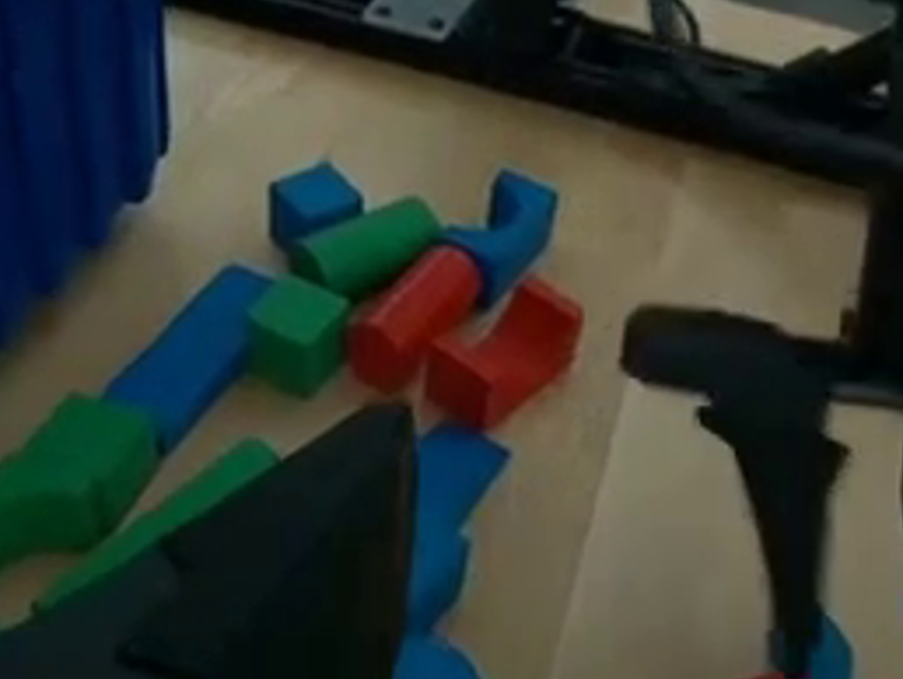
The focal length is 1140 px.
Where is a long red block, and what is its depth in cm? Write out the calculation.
Pixel: (484, 376)
Edge pixels: (439, 405), (571, 301)
Apparent size = sqrt((571 - 439)^2 + (405 - 301)^2) = 168 px
Real size: about 6.7 cm
Depth = focal length * real size / apparent size = 1140 * 6.7 / 168 = 45.5 cm
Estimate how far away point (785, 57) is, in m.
0.697
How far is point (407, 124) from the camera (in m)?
0.588
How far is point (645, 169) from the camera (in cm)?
59.3
